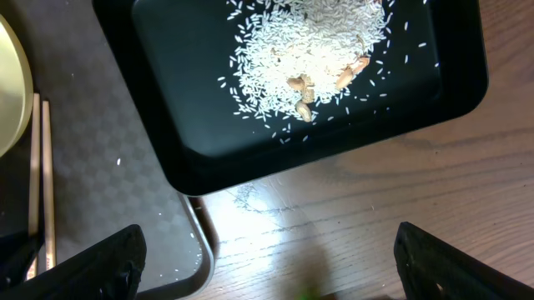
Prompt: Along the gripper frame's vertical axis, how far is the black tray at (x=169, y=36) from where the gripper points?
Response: For the arm to point straight at the black tray at (x=169, y=36), its up/down shift in the end effector's frame is 6.3 centimetres up.

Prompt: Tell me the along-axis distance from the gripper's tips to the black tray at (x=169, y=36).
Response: About 18.5 centimetres.

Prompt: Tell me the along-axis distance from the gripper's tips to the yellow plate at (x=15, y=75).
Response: About 17.0 centimetres.

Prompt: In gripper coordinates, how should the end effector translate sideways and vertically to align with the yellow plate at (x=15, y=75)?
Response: It's 22.2 centimetres to the left and 3.2 centimetres up.

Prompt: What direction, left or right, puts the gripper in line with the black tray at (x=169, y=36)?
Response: Hmm, left.

